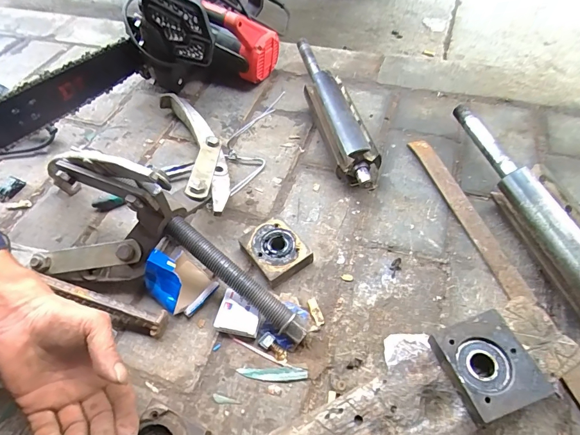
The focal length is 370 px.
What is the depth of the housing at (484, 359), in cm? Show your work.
Edge pixels: (463, 320), (517, 409)
Actual size ≈ 9.4 cm
Size in the image = √((517 − 463)² + (409 − 320)²) = 104 px
Depth = focal length × actual size / size in the image = 370 × 9.4 / 104 = 33.4 cm
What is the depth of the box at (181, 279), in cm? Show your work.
Edge pixels: (149, 256), (202, 305)
Actual size ≈ 8.9 cm
Size in the image = √((202 − 149)² + (305 − 256)²) = 72 px
Depth = focal length × actual size / size in the image = 370 × 8.9 / 72 = 45.7 cm
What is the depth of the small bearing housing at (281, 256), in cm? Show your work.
Edge pixels: (258, 225), (296, 273)
Actual size ≈ 8.2 cm
Size in the image = √((296 − 258)² + (273 − 225)²) = 61 px
Depth = focal length × actual size / size in the image = 370 × 8.2 / 61 = 49.7 cm
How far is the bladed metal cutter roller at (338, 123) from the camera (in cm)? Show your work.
Edge pixels: (304, 40), (365, 187)
Actual size ≈ 27.8 cm
Size in the image = √((365 − 304)² + (187 − 40)²) = 159 px
Depth = focal length × actual size / size in the image = 370 × 27.8 / 159 = 64.7 cm
